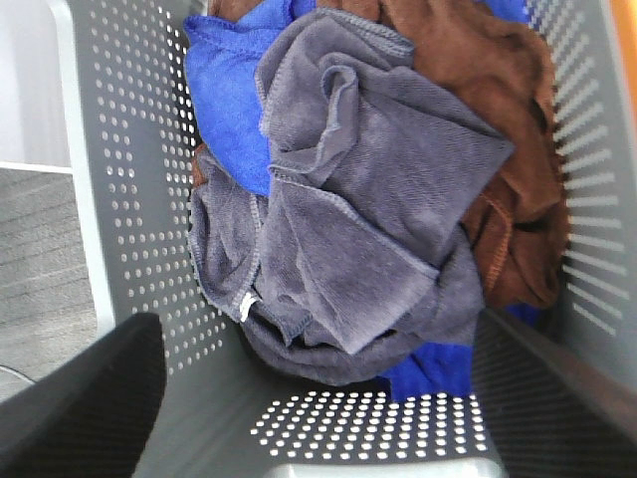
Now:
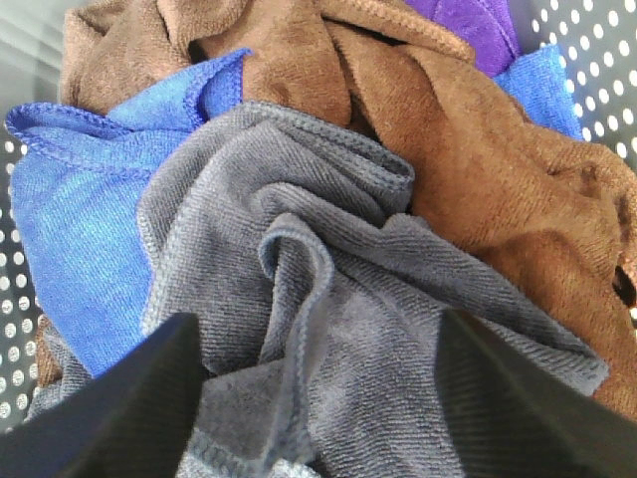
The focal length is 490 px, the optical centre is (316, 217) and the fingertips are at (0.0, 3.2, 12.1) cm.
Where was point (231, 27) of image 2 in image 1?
out of view
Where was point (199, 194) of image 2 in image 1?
[290, 56]
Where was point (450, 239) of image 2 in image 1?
[431, 82]
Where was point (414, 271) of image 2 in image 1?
[407, 96]
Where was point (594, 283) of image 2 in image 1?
[513, 104]
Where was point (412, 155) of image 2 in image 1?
[415, 37]
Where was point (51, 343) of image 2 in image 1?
[202, 161]
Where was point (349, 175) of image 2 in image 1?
[375, 48]
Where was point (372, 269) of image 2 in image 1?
[384, 98]
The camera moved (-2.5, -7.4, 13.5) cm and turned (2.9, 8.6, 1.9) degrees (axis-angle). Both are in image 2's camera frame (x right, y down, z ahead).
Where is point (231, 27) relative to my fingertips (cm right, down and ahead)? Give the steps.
In image 1: out of view, so can't triangulate
Depth ≈ 19.1 cm
Right of the camera = (x - centre x) * depth / focal length = (231 - 316) * 19.1 / 490 = -3.3 cm
Down from the camera = (y - centre y) * depth / focal length = (27 - 217) * 19.1 / 490 = -7.4 cm
Offset = (right, down, depth) - fingertips = (-3.3, -7.4, 19.1) - (0.0, 3.2, 12.1) = (-3.3, -10.6, 7.0) cm
If I closed now, would that point be between the fingertips? no
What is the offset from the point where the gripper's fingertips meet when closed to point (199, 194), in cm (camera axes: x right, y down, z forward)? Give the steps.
In image 1: (290, 56)
Lens distortion: small
Corrected for the turn = (290, 56) rotated by (-2.9, -8.6, -1.9) degrees = (211, 82)
Shift in y = 82 - 194 = -112 px
Pixels from centre = 82 - 217 = -135 px
Depth = (focal length * move down - pixels from centre * move ahead) / shift = (490 * (-7.4) - (-135) * 13.5) / (-112) = (-3626 - (-1822.5)) / (-112) = -1803.5 / (-112) = 16.1 cm
Right of the camera = (x - centre x) * depth / focal length = (199 - 316) * 16.1 / 490 = -3.8 cm
Down from the camera = (y - centre y) * depth / focal length = (194 - 217) * 16.1 / 490 = -0.8 cm
Offset = (right, down, depth) - fingertips = (-3.8, -0.8, 16.1) - (0.0, 3.2, 12.1) = (-3.8, -4.0, 4.0) cm
If I closed now, would that point be between the fingertips? no
